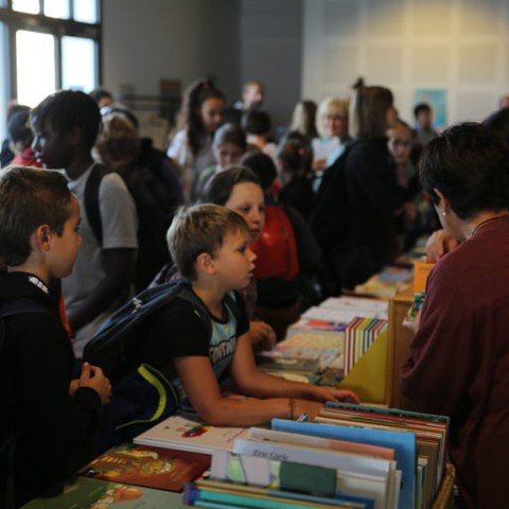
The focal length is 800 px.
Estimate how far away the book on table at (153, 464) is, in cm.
181.0
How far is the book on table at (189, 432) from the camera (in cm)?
197.5
